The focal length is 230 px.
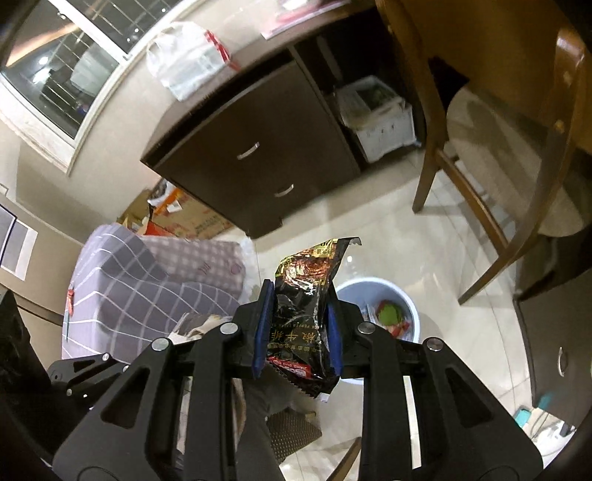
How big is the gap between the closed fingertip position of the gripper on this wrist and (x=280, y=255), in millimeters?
847

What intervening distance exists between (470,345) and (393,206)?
1.884ft

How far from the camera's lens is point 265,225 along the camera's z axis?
1.02 metres

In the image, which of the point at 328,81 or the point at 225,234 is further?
the point at 225,234

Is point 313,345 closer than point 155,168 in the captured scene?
Yes

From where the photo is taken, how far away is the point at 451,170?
1.419 ft

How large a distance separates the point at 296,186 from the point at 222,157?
31.0 centimetres

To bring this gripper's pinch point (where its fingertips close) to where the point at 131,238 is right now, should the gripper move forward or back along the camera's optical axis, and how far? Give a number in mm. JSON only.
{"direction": "forward", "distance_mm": 183}

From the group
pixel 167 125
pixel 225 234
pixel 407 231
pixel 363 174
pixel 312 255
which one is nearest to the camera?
pixel 312 255

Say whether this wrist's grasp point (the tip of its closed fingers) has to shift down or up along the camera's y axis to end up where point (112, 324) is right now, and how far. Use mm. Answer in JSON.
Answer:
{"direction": "down", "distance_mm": 75}

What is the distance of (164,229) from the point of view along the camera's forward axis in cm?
108.6

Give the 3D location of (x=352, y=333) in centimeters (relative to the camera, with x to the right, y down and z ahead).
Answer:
(2.0, 3.9, 7.6)

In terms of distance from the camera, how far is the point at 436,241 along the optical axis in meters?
0.68

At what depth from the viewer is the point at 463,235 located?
62.7 cm

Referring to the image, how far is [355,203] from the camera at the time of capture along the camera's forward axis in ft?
2.93

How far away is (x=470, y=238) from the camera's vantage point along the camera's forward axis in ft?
2.00

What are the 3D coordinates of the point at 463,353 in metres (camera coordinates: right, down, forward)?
(0.502, 0.378, 0.480)

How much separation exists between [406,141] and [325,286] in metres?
0.88

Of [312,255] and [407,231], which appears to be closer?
[312,255]

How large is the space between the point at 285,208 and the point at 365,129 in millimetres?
453

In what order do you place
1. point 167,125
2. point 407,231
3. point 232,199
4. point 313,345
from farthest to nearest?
point 232,199, point 407,231, point 167,125, point 313,345

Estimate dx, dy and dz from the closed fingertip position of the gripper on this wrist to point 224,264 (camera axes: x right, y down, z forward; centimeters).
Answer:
(-16.7, 4.4, 36.9)

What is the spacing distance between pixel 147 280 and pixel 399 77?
0.92 m

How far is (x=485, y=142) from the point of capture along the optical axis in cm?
31.3

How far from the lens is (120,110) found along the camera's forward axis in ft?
2.40

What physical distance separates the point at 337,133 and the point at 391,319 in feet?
1.96

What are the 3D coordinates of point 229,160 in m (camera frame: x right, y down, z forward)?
(-0.217, -0.219, 0.686)
